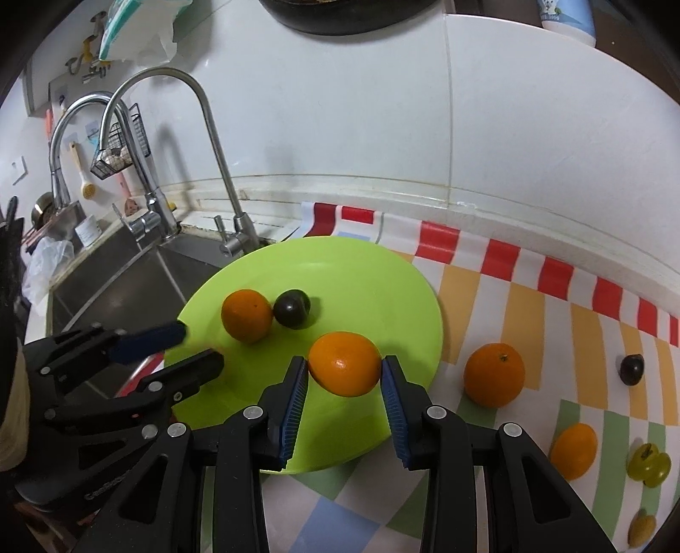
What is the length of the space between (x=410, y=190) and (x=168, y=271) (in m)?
0.37

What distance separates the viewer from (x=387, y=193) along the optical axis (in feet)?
0.90

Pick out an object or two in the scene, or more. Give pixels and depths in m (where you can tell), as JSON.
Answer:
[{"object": "green fruit", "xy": [648, 464]}, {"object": "lime-green plate", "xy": [361, 272], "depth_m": 0.230}, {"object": "dark plum", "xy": [291, 308], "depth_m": 0.189}]

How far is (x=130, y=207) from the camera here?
2.103 feet

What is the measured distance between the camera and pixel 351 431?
0.421ft

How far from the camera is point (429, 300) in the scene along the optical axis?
0.18 meters

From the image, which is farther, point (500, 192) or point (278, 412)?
point (500, 192)

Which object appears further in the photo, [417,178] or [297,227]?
[297,227]

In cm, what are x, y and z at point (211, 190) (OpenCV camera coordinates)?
(-24.7, -19.1, 41.9)

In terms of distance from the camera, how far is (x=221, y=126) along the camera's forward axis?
1.042 ft

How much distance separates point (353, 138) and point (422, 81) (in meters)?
0.10

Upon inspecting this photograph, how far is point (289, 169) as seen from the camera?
0.32 m

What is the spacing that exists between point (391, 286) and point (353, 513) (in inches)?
6.48

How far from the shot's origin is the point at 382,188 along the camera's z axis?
0.28 metres

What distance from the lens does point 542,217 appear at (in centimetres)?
19.8

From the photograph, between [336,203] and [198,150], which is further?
[198,150]

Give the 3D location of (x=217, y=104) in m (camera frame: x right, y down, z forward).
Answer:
(-0.193, -0.287, 0.289)

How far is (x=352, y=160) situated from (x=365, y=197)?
4.7 cm
